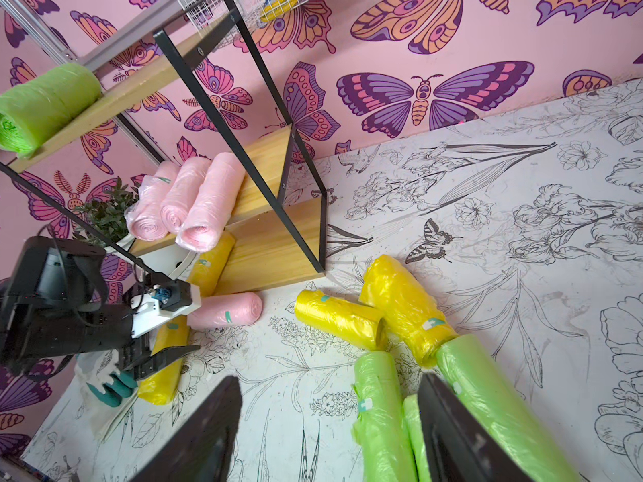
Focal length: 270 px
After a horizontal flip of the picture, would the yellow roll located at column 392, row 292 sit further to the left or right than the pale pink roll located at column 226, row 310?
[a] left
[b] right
a
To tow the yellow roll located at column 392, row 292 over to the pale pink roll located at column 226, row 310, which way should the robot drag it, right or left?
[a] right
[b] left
b
